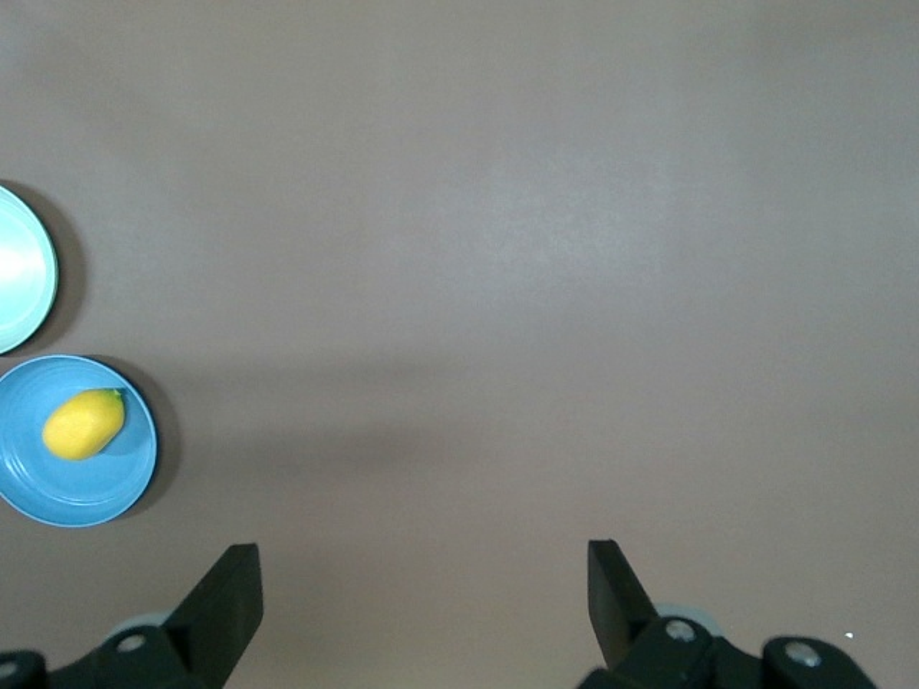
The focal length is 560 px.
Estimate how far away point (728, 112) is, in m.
0.599
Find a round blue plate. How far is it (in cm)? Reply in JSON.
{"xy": [26, 251], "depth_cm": 60.5}
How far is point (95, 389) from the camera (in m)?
0.613
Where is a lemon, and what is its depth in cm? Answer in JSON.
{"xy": [84, 424], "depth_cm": 58.4}
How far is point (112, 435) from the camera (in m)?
0.616
